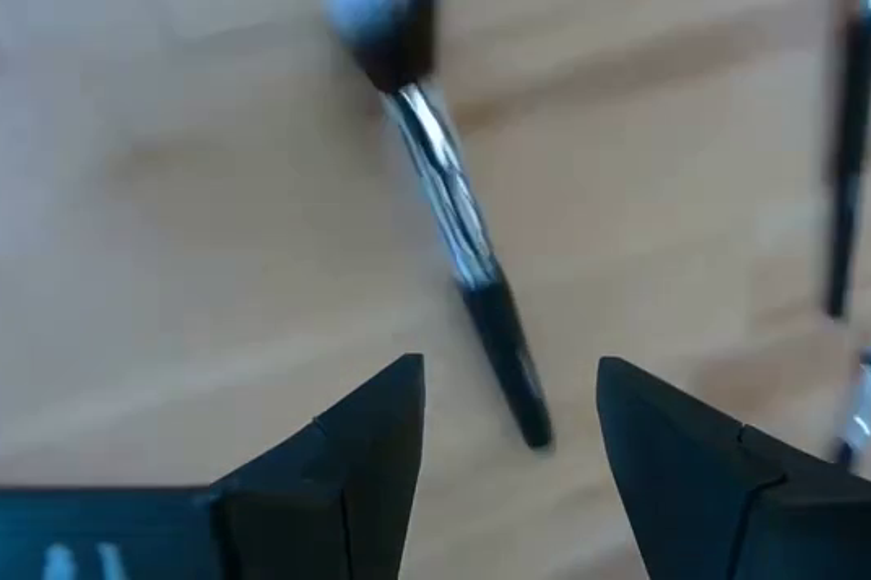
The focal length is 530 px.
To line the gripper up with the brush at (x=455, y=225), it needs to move 1.4 centimeters to the left.
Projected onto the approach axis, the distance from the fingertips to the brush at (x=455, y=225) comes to 2.1 centimeters.
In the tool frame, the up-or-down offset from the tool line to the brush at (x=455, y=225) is 2.9 centimeters up.
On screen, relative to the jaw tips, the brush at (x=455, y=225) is higher.
